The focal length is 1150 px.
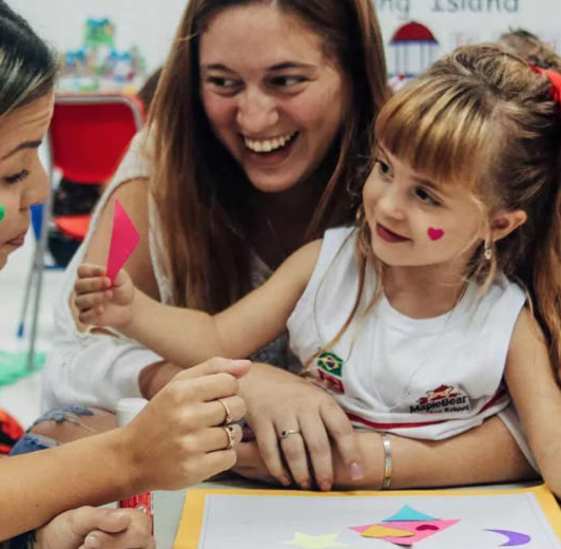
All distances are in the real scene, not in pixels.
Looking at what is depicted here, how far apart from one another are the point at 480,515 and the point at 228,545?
0.28 metres

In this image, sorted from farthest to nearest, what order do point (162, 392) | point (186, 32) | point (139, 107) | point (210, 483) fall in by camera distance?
point (139, 107) > point (186, 32) > point (210, 483) > point (162, 392)

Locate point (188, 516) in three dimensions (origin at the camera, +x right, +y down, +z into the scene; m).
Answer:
(-0.09, 0.24, 1.16)

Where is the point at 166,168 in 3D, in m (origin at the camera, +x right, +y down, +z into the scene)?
(-0.16, -0.15, 1.62)

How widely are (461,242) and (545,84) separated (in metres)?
0.23

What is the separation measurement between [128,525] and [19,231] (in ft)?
1.02

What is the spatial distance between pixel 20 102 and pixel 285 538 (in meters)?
0.48

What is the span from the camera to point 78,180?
13.1ft

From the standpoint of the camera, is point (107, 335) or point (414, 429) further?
point (107, 335)

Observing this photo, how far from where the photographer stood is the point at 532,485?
1.33 metres

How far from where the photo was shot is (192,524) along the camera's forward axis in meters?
1.13

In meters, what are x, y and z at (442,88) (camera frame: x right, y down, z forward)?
(0.20, -0.22, 1.39)

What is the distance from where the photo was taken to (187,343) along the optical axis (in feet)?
4.74

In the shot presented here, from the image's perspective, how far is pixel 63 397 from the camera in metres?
1.61

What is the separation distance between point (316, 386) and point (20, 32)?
1.84 feet

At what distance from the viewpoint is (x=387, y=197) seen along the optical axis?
137 cm

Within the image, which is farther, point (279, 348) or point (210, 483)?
point (279, 348)

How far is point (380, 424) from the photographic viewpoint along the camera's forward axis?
1371 mm

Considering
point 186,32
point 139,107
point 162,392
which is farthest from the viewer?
point 139,107

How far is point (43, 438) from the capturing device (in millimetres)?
1280

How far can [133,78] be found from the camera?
5972 millimetres

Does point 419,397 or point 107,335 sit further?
point 107,335

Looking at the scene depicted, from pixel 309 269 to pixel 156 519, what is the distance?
1.41 feet
